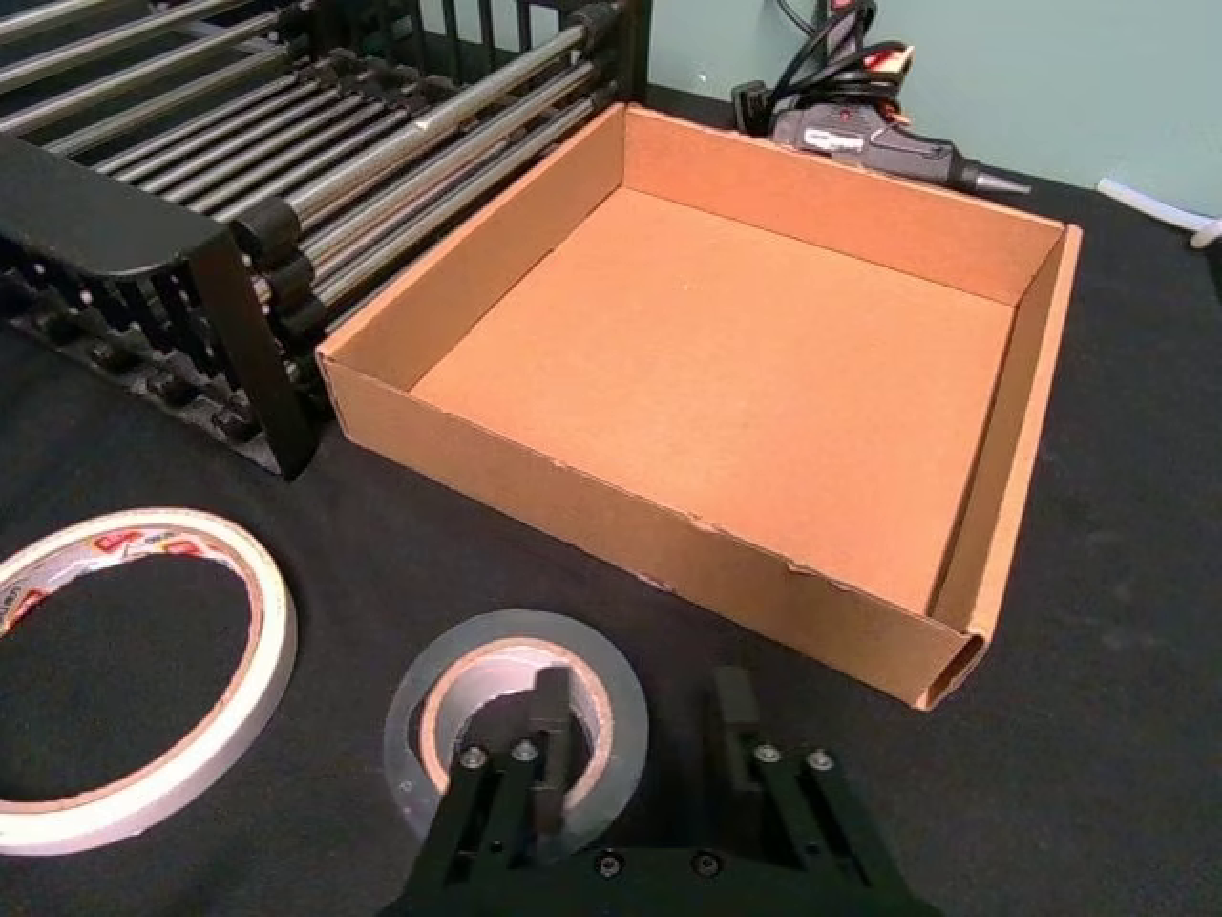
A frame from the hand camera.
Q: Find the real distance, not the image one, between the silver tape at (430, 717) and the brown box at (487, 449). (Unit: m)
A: Just about 0.074 m.
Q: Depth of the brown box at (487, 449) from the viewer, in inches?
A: I'd say 8.5 in.
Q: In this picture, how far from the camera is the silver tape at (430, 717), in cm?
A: 18.4 cm from the camera.
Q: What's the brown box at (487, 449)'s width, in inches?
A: Looks like 8.0 in.
